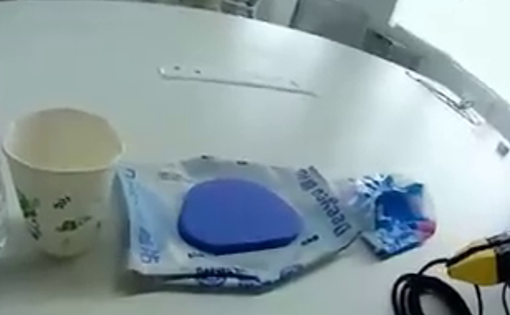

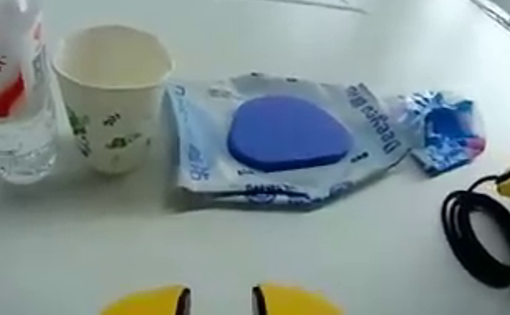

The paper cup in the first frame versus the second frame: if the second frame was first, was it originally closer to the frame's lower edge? No.
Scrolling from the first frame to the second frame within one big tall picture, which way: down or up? Down.
